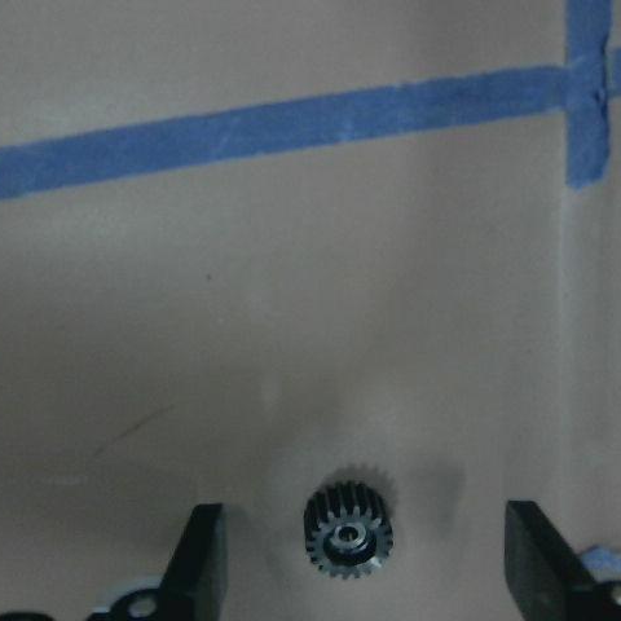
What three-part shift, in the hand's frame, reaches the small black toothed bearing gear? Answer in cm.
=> 0.4 to the left, 0.0 down, 0.4 back
